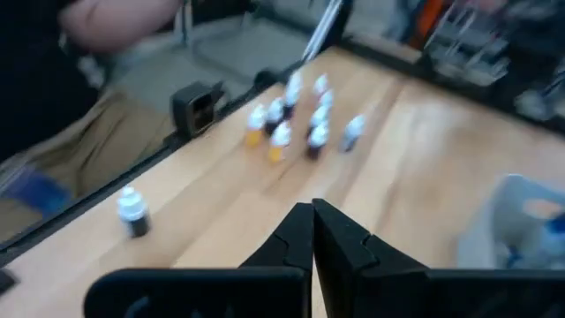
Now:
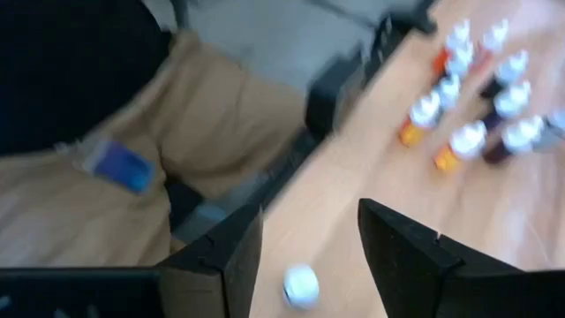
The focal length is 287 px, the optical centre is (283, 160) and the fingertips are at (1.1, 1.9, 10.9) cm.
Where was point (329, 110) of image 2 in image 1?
[183, 112]
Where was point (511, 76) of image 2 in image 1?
[322, 102]
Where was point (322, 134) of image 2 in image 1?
[189, 138]
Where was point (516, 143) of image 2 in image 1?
[317, 139]
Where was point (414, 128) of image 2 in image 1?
[252, 132]
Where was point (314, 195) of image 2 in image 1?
[171, 172]
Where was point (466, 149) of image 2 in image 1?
[282, 142]
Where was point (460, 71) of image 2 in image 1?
[291, 101]
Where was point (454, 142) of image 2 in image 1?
[273, 138]
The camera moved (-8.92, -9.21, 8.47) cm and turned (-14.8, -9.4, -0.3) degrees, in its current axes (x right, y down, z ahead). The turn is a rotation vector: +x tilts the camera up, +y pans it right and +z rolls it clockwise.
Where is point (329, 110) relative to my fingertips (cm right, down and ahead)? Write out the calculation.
Match in image 1: (183, 112)
Lens distortion: small
Without the rotation = (183, 112) rotated by (14.8, 9.4, 0.3) degrees = (228, 34)
Disparity in x = 228 - 329 = -101 px
Pixels from centre = 228 - 283 = -55 px
Depth = (focal length * move right - pixels from centre * move ahead) / disparity = (287 * (-8.92) - (-55) * 8.47) / (-101) = (-2560.04 - (-465.85)) / (-101) = -2094.19 / (-101) = 20.7 cm
Right of the camera = (x - centre x) * depth / focal length = (329 - 283) * 20.7 / 287 = 3.3 cm
Down from the camera = (y - centre y) * depth / focal length = (110 - 160) * 20.7 / 287 = -3.6 cm
Offset = (right, down, depth) - fingertips = (3.3, -3.6, 20.7) - (1.1, 1.9, 10.9) = (2.2, -5.5, 9.8) cm
Would closing now pinch that exact spot? no
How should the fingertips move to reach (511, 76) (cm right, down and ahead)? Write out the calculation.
Match in image 1: (322, 102)
Lens distortion: small
Without the rotation = (322, 102) rotated by (14.8, 9.4, 0.3) degrees = (379, 15)
Disparity in x = 379 - 511 = -132 px
Pixels from centre = 379 - 283 = 96 px
Depth = (focal length * move right - pixels from centre * move ahead) / disparity = (287 * (-8.92) - 96 * 8.47) / (-132) = (-2560.04 - 813.12) / (-132) = -3373.16 / (-132) = 25.6 cm
Right of the camera ≈ 20.6 cm
Down from the camera ≈ -7.6 cm
Offset = (right, down, depth) - fingertips = (20.6, -7.6, 25.6) - (1.1, 1.9, 10.9) = (19.5, -9.5, 14.7) cm
Would closing now pinch that exact spot? no
